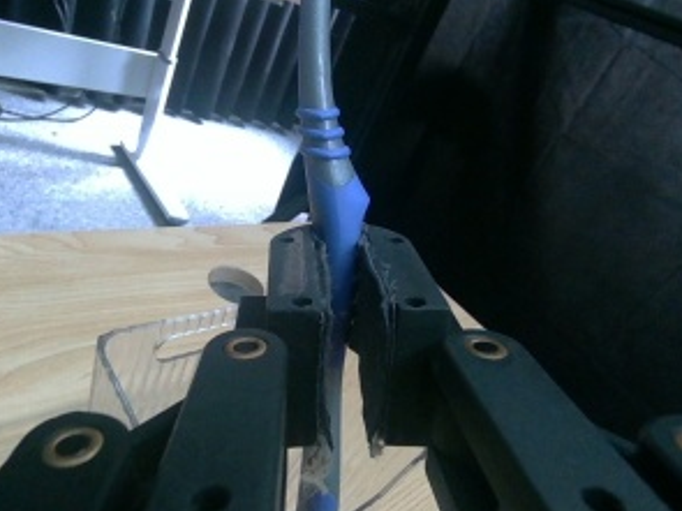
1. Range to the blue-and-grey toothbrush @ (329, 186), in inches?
Around 3.9 inches.
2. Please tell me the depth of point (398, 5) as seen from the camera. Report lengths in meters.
The camera is 1.388 meters from point (398, 5).
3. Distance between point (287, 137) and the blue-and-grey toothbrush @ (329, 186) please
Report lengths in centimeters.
approx 266.4 centimeters
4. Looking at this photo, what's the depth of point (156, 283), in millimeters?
About 375 millimeters from the camera.
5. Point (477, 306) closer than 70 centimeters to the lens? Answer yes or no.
No
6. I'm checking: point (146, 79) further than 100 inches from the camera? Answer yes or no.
No
